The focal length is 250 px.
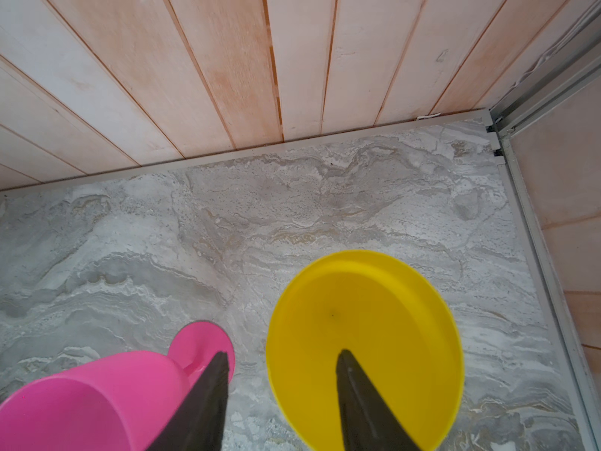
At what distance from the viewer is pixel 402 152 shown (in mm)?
305

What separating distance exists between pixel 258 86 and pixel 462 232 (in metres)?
0.259

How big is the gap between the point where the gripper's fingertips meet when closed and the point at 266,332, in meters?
0.188

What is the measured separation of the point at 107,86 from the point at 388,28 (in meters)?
0.248

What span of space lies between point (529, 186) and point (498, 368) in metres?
0.216

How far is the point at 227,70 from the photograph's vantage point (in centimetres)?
22.0

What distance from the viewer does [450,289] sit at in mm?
277

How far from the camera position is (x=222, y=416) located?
0.212ft

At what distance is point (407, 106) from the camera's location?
31.0 centimetres

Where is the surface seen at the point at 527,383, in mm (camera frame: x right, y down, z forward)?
(216, 141, 261)

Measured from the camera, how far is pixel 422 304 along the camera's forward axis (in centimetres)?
12.3

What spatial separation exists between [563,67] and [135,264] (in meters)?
0.481

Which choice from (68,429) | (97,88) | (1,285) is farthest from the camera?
(1,285)

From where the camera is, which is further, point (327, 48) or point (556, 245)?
point (556, 245)

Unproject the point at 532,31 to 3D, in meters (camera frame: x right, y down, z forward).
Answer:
(0.206, -0.163, 0.239)

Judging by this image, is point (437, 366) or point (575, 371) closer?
point (437, 366)

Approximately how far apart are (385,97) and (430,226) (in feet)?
0.471

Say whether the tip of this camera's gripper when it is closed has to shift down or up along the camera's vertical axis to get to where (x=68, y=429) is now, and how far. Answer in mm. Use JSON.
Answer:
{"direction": "down", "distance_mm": 64}

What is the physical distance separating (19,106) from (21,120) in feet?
0.072

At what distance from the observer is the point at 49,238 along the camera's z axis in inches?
11.52

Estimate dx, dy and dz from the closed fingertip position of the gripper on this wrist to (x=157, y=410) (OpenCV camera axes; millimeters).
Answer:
(-66, 41, 31)

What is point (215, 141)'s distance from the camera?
0.311 meters

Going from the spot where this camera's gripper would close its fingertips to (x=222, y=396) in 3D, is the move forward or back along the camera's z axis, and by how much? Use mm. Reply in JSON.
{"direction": "back", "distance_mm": 23}

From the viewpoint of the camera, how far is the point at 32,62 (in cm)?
18.0

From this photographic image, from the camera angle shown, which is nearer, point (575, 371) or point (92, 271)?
point (92, 271)

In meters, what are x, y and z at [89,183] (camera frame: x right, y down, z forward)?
(-0.275, -0.051, 0.307)

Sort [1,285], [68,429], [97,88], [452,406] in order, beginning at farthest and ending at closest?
[1,285] > [97,88] > [68,429] > [452,406]
